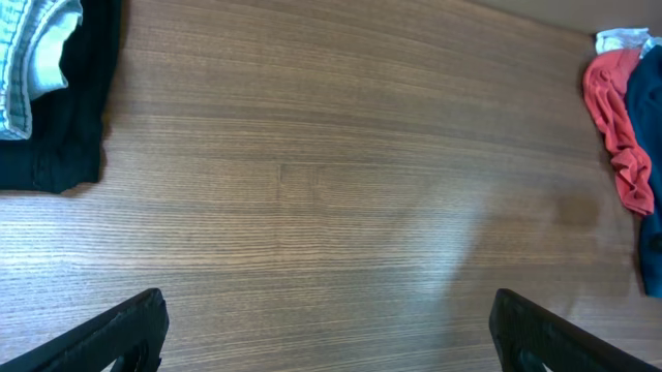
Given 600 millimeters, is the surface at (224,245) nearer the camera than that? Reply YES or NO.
YES.

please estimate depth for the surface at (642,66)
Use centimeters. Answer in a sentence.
The camera is separated from the surface at (642,66) by 55.9 centimeters.

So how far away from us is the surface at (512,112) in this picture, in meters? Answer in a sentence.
The distance from the camera to the surface at (512,112) is 0.458 meters.

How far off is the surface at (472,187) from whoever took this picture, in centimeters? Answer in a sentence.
The distance from the camera to the surface at (472,187) is 39.8 centimeters.

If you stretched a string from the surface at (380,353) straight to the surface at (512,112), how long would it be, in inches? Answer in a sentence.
The distance of the surface at (380,353) from the surface at (512,112) is about 14.2 inches.

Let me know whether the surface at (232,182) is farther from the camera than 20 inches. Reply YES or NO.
NO.

